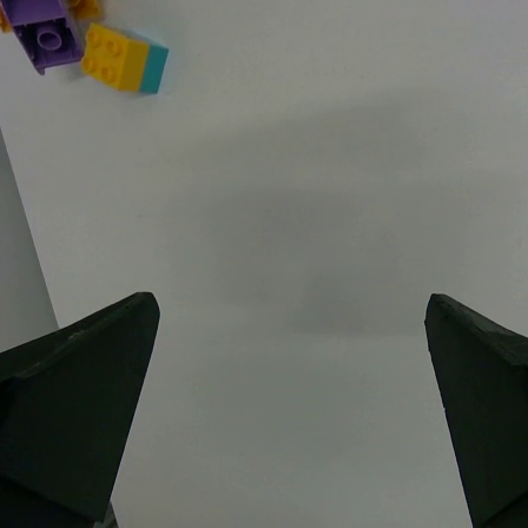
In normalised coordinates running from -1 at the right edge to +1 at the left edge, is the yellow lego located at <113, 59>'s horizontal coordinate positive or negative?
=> positive
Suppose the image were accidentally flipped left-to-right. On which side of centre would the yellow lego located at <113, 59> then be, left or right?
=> right
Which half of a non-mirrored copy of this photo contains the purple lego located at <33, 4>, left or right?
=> left
